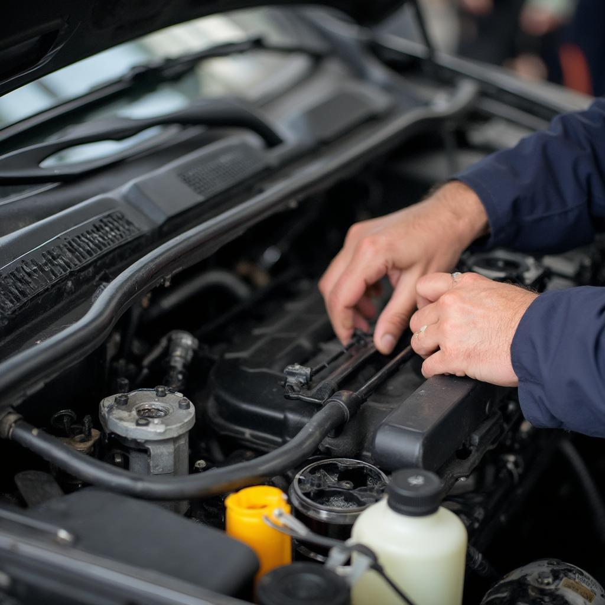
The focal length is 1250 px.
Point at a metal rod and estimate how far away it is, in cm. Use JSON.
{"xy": [385, 372], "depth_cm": 128.5}
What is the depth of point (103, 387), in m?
1.26
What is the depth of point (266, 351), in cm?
137.9
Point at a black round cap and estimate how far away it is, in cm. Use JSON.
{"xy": [413, 493], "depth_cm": 100.1}
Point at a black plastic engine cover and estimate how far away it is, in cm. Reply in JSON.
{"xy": [378, 422], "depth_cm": 122.3}
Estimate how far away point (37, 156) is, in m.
1.39
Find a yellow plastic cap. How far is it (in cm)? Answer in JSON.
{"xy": [256, 527], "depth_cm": 104.1}
